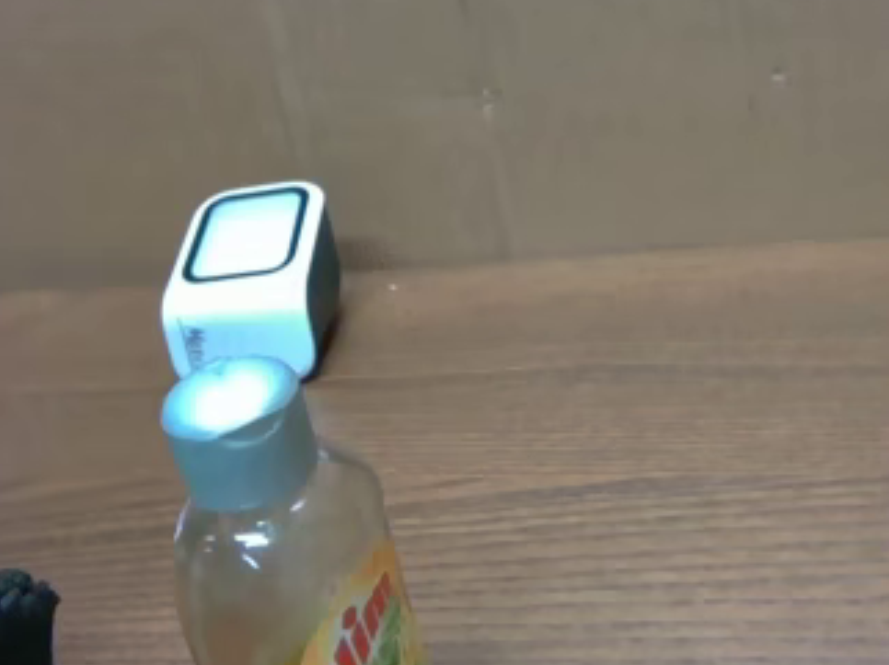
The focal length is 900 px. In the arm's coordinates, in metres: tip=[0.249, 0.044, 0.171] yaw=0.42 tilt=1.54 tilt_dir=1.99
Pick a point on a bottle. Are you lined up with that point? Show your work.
Bottle: pixel (296, 619)
Going straight down, the gripper lands: below the picture
Offset right in the picture ≈ -0.063 m
Offset up in the picture ≈ 0.080 m
Picture right, in the arm's axes = (cos(yaw), sin(yaw)) = (cos(0.42), sin(0.42)) = (0.913, 0.408)
Picture up, in the arm's axes = (-sin(yaw), cos(yaw)) = (-0.408, 0.913)
Move = offset right · picture right + offset up · picture up = -0.063 · (0.913, 0.408) + 0.080 · (-0.408, 0.913) = (-0.090, 0.047) m
New position = tip + move = (0.249, 0.044) + (-0.090, 0.047) = (0.159, 0.091) m
Length of the move = √((-0.090)² + 0.047²) = 0.102 m
Lined up (within 0.02 m)? 0.102 ≥ 0.02, so no
